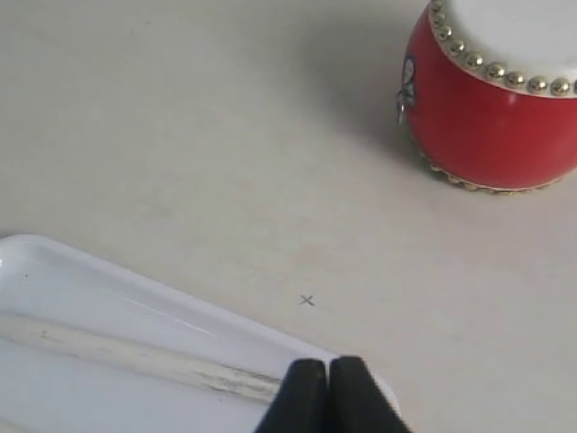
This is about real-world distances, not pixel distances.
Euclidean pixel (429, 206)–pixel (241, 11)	23.6 centimeters
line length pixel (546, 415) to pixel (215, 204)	23.2 centimeters
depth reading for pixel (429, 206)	41.6 centimeters
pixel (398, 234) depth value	40.3 centimeters
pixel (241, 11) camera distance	52.9 centimeters
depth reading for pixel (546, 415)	33.5 centimeters
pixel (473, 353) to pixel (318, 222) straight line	12.4 centimeters
